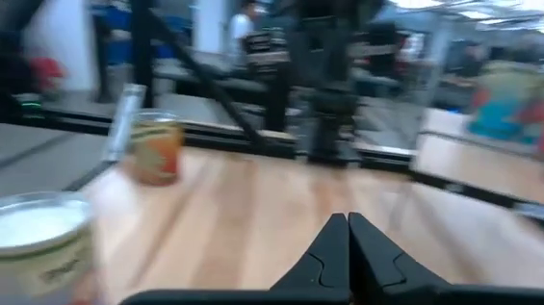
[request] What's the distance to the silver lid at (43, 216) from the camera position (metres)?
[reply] Close to 0.212 m.
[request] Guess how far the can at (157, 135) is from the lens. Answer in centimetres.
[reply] Roughly 43.2 cm.
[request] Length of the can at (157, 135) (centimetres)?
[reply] I'd put the can at (157, 135) at 11.2 cm.
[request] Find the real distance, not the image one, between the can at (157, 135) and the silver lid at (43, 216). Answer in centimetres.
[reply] It comes to 23.8 cm.
